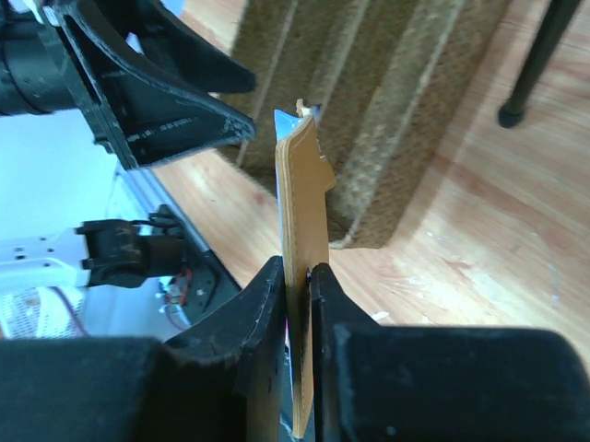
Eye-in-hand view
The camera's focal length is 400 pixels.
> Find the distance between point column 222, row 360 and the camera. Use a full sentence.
Seen from the camera, point column 222, row 360 lies at a depth of 2.1 inches.
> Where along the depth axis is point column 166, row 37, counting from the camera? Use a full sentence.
Point column 166, row 37 has a depth from the camera of 11.0 inches.
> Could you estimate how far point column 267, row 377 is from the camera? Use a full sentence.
In camera coordinates, point column 267, row 377 has a depth of 3.7 inches.
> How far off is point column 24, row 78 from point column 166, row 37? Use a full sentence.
Going straight from point column 166, row 37 to point column 24, row 78 covers 3.6 inches.
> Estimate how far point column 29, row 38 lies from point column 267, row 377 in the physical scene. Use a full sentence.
The actual distance between point column 267, row 377 and point column 29, row 38 is close to 9.5 inches.
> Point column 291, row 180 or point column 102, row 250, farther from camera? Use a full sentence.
Out of point column 291, row 180 and point column 102, row 250, the one further from the camera is point column 102, row 250.
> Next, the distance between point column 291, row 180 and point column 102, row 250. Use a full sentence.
Between point column 291, row 180 and point column 102, row 250, the distance is 18.2 inches.
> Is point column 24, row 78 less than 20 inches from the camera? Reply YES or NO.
YES.
